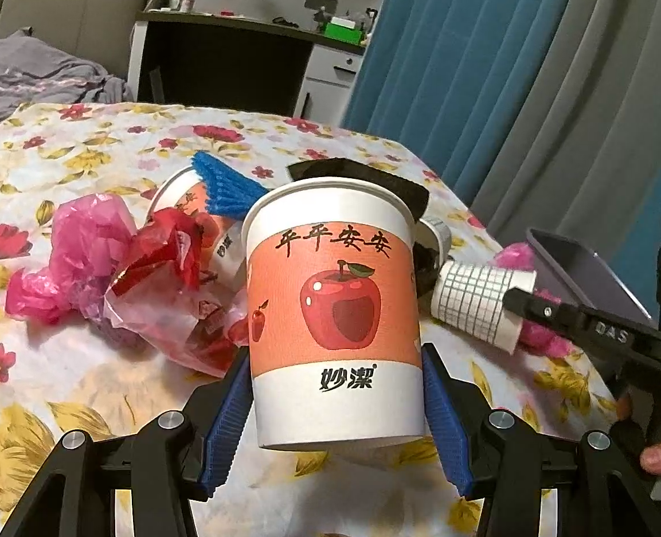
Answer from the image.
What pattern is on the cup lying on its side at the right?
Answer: It has a grid of dark lines on a white background.
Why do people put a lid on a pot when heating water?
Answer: A lid keeps heat and steam in, so the water boils faster.
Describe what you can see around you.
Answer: Your gripper is holding a paper cup above a table covered with a floral cloth. Crumpled pink and red plastic, more cups, a blue mesh-like item and a dark tray are spread around the table. Behind it are a desk, some grey bedding and long curtains.
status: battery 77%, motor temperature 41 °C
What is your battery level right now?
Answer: My battery is at 77%.
What's the z-distance of the apple-print cup at pixel <335, 315> from the camera (millimetres)?
Answer: 94 mm
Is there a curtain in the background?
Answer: Yes, blue and grey curtains hang in the background.
